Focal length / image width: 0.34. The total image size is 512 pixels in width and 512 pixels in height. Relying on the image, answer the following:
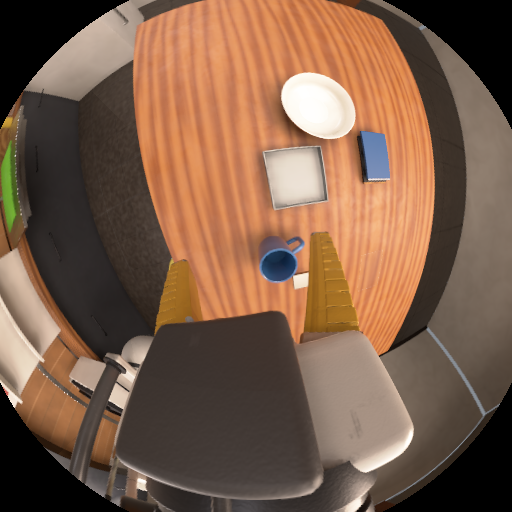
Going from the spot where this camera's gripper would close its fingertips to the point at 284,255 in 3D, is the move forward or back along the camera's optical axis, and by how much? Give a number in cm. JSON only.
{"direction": "forward", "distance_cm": 28.8}

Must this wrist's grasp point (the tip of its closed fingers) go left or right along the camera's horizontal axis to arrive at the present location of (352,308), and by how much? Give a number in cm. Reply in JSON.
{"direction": "right", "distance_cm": 4.9}

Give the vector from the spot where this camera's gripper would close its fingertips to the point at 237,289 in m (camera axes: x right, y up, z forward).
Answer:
(-0.049, -0.098, 0.334)

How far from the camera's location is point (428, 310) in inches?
85.72

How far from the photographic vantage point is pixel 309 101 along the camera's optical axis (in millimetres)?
285

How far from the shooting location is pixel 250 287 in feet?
1.648

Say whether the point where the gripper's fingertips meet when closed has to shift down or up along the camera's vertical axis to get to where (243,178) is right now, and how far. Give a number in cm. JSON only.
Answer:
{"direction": "up", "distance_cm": 18.3}

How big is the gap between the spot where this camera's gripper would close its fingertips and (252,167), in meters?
0.285

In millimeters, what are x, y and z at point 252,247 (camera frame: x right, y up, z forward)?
(-9, 22, 449)

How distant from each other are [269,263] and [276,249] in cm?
11.2

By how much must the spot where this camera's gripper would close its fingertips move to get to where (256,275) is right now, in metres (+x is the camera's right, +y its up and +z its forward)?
(0.008, -0.053, 0.317)

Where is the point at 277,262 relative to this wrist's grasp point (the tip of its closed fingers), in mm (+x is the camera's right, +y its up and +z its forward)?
(64, -15, 291)

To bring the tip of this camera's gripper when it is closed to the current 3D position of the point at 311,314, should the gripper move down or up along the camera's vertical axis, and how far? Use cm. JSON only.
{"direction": "down", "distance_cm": 2.4}

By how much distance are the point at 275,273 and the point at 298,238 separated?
101 mm

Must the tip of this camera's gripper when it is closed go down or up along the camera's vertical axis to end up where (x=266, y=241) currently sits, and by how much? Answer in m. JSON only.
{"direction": "up", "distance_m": 0.037}

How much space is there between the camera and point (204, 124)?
310 mm

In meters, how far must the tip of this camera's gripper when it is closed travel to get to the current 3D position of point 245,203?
0.265

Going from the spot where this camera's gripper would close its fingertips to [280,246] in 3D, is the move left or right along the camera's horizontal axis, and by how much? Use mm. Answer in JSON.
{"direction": "right", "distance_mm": 58}

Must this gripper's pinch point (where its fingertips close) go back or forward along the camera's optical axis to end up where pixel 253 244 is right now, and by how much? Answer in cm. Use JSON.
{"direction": "forward", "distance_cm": 27.7}

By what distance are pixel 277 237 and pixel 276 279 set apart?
0.344 feet
